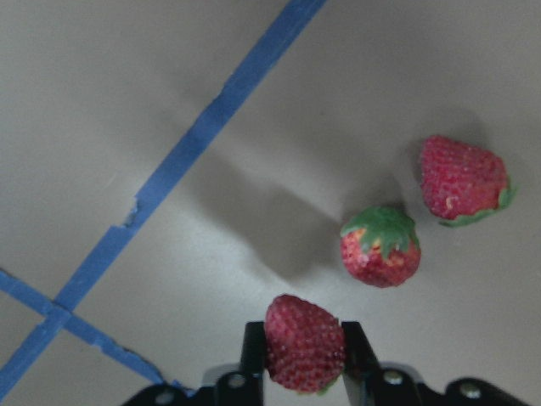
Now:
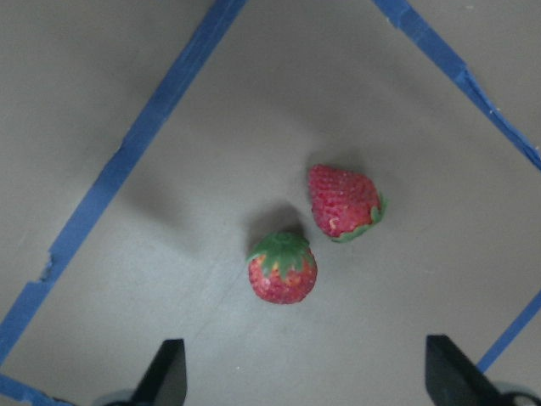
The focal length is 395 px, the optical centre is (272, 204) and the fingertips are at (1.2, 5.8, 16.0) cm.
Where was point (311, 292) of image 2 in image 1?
[411, 278]
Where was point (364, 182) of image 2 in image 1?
[494, 159]
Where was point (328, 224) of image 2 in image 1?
[443, 203]
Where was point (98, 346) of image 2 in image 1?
[171, 301]
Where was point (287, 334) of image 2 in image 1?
[370, 321]
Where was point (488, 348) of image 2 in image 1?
out of view
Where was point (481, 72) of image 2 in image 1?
out of view
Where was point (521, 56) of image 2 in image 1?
out of view
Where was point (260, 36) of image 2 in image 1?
out of view
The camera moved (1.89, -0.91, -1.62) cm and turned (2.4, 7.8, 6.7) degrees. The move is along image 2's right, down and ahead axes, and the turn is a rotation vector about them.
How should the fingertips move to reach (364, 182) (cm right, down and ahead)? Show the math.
Same point in image 1: (494, 159)
Lens distortion: small
With the camera's turn undone = (494, 159) rotated by (-2.4, -7.8, -6.7) degrees = (422, 157)
Parallax in x = 422 − 364 = 58 px
Pixels from centre = 422 − 272 = 150 px
Depth = (focal length × move right − pixels from centre × move ahead) / parallax = (395 × 1.89 − 150 × (-1.62)) / 58 = (746.55 − (-243)) / 58 = 989.55 / 58 = 17.1 cm
Right of the camera = (x − centre x) × depth / focal length = (364 − 272) × 17.1 / 395 = 4.0 cm
Down from the camera = (y − centre y) × depth / focal length = (182 − 204) × 17.1 / 395 = -1.0 cm
From the fingertips = (right, down, depth) − fingertips = (4.0, -1.0, 17.1) − (1.2, 5.8, 16.0) = (2.8, -6.8, 1.1) cm
Between the fingers? no
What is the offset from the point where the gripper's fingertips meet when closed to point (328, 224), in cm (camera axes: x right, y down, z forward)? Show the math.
Same point in image 1: (443, 203)
Lens distortion: small
With the camera's turn undone = (443, 203) rotated by (-2.4, -7.8, -6.7) degrees = (382, 203)
Parallax in x = 382 − 328 = 54 px
Pixels from centre = 382 − 272 = 110 px
Depth = (focal length × move right − pixels from centre × move ahead) / parallax = (395 × 1.89 − 110 × (-1.62)) / 54 = (746.55 − (-178.2)) / 54 = 924.75 / 54 = 17.1 cm
Right of the camera = (x − centre x) × depth / focal length = (328 − 272) × 17.1 / 395 = 2.4 cm
Down from the camera = (y − centre y) × depth / focal length = (224 − 204) × 17.1 / 395 = 0.9 cm
From the fingertips = (right, down, depth) − fingertips = (2.4, 0.9, 17.1) − (1.2, 5.8, 16.0) = (1.2, -4.9, 1.1) cm
Between the fingers? no
